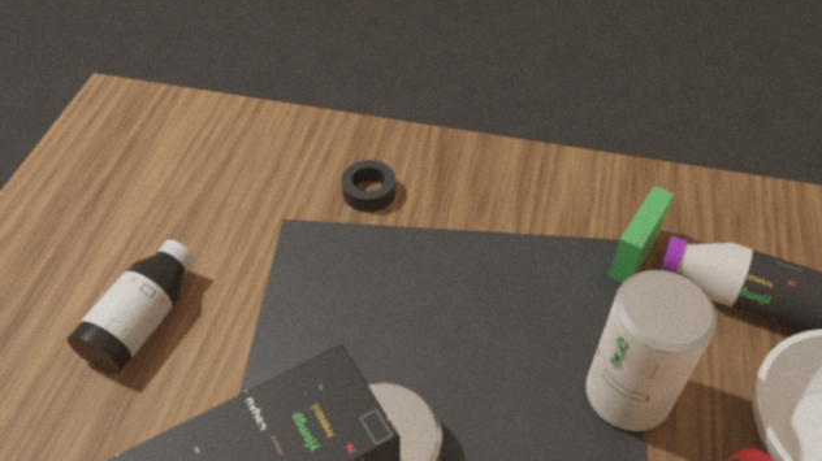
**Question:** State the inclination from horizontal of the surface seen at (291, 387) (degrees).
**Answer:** 0°

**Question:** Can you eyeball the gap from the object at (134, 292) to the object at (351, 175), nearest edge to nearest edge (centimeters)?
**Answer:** 15.1cm

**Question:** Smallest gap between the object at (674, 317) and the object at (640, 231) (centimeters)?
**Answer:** 7.4cm

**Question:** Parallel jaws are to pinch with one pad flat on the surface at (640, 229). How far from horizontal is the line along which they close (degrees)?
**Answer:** 90°

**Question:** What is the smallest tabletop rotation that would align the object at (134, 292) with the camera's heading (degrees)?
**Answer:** 25°

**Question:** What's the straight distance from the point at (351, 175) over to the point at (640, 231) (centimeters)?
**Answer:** 27.0cm

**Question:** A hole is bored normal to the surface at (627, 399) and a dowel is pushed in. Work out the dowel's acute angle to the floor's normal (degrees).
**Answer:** 90°

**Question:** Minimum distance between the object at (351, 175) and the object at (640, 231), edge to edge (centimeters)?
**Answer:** 21.2cm

